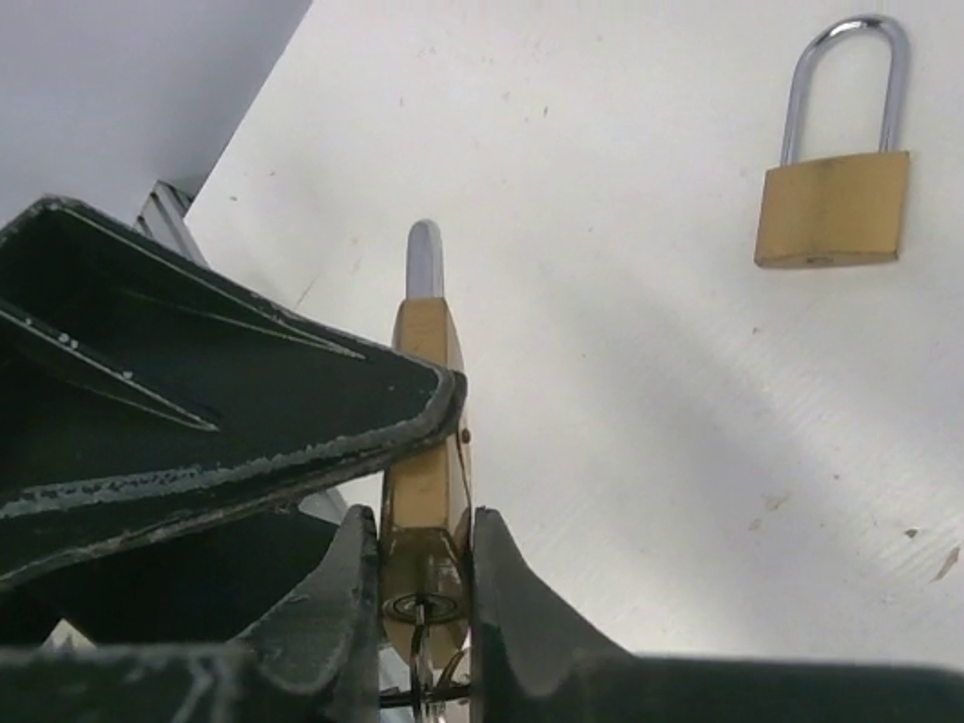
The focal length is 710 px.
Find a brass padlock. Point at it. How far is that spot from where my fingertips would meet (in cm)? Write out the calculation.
Where the fingertips would meet: pixel (430, 523), depth ≈ 14.9 cm
Brass padlock: pixel (830, 209), depth ≈ 30.5 cm
Forward = object depth - fingertip depth = 30.5 - 14.9 = 15.6 cm
Right of the fingertips ≈ 17.3 cm
Down from the fingertips ≈ -11.8 cm
Total distance = √(forward² + right² + down²) = √(15.6² + 17.3² + (-11.8)²) = 26.1 cm
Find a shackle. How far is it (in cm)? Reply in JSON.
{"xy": [892, 31], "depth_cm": 31.0}
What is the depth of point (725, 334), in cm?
34.2
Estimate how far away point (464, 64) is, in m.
0.473
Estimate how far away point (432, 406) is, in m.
0.111
